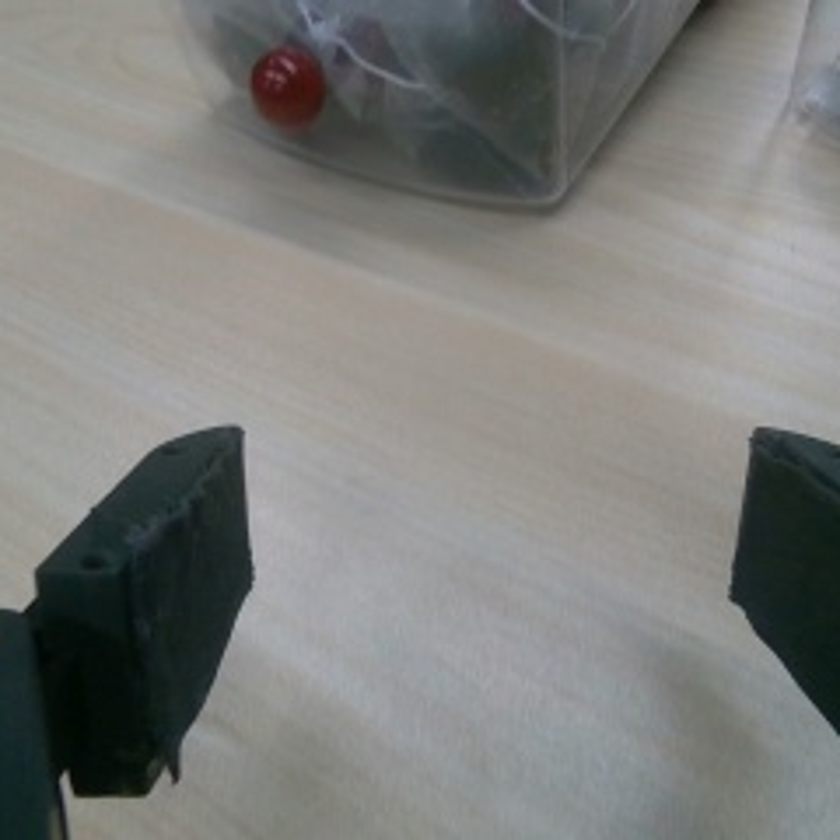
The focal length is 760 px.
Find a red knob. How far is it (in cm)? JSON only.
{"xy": [285, 78], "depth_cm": 17.2}
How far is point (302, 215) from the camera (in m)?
0.197
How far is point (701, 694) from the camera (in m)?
0.116
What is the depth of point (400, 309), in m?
0.172
